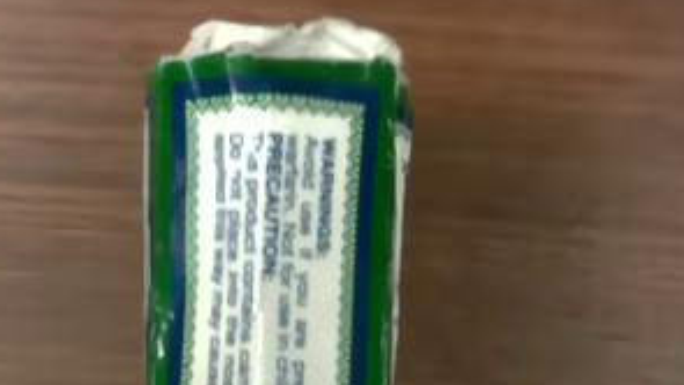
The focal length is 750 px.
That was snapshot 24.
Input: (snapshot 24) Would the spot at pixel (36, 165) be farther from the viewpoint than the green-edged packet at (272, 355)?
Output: yep
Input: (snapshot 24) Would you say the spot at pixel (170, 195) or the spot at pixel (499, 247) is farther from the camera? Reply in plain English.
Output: Looks like the spot at pixel (499, 247).
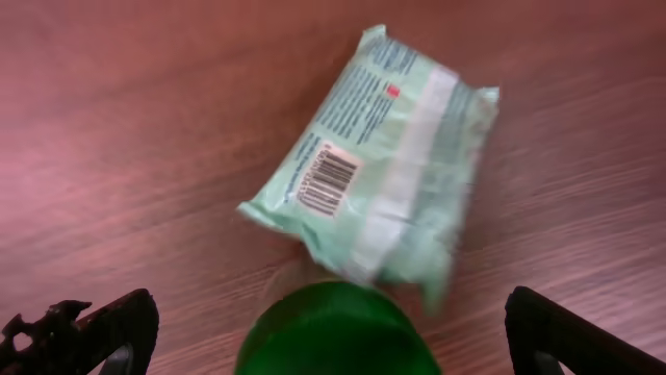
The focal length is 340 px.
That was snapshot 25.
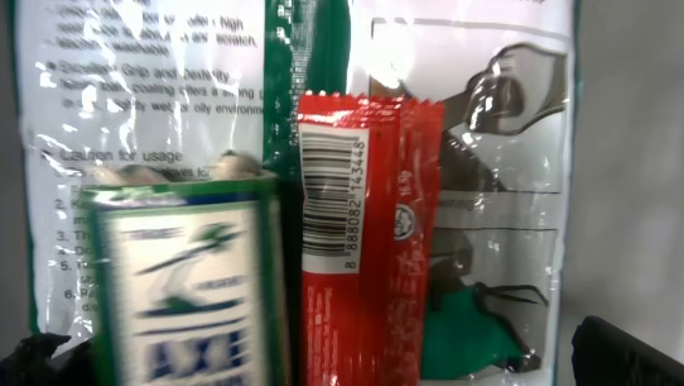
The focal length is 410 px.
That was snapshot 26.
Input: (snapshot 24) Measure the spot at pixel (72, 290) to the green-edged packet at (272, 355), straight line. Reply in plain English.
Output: I'd say 77 mm.
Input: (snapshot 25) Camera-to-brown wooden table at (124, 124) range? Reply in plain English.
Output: Depth: 172 mm.
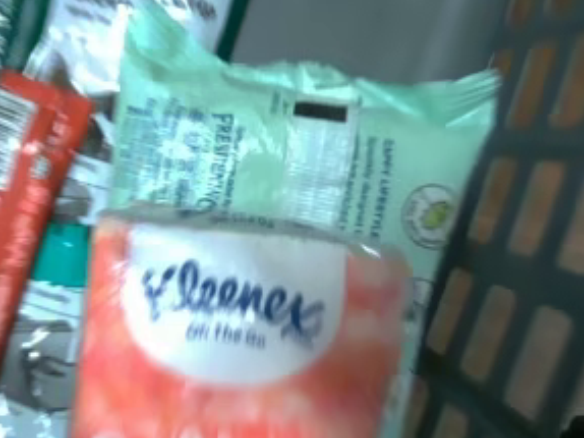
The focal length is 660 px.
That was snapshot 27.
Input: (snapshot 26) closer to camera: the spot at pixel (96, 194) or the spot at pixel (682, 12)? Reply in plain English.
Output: The spot at pixel (96, 194), I think.
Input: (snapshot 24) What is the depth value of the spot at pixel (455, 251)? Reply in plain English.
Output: The spot at pixel (455, 251) sits about 133 mm away.
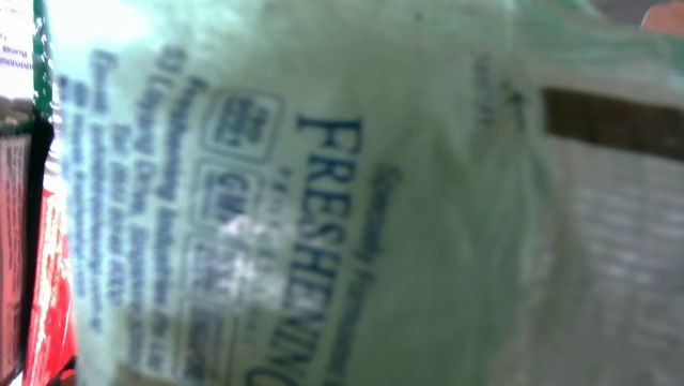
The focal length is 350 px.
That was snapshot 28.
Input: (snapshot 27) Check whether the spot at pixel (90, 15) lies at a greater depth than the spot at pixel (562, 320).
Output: yep
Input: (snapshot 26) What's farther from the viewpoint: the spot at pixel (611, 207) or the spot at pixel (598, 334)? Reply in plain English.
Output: The spot at pixel (611, 207), I'd say.
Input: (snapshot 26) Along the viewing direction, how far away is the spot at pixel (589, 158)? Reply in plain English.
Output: I'd say 116 mm.
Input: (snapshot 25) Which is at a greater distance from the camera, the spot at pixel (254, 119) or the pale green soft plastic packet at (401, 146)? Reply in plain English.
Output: Farther: the spot at pixel (254, 119)
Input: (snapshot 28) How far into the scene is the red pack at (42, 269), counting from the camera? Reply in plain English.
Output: Maybe 114 mm.
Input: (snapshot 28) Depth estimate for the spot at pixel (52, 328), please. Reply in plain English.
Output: It's about 119 mm away.
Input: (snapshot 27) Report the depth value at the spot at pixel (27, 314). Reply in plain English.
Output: It's roughly 224 mm from the lens.
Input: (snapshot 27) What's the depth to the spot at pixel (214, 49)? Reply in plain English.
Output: Around 226 mm.
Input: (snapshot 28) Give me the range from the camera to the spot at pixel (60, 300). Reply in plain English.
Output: The depth is 117 mm.
